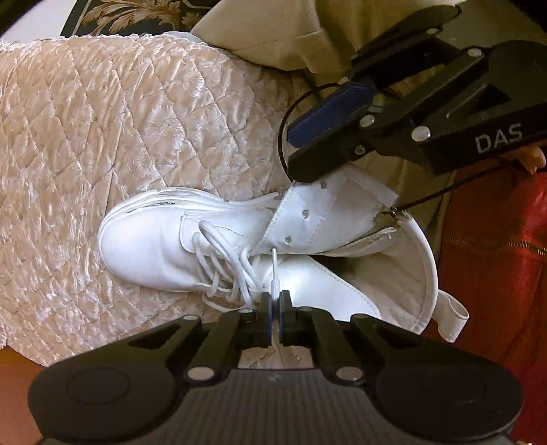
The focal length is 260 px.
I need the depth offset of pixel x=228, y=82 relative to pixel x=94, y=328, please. -36 millimeters.
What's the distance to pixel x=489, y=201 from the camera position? 171 millimeters.
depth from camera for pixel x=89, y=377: 46 millimeters.
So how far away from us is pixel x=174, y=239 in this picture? 190 millimeters.
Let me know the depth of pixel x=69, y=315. 255 millimeters.
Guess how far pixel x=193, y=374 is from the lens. 56 millimeters.
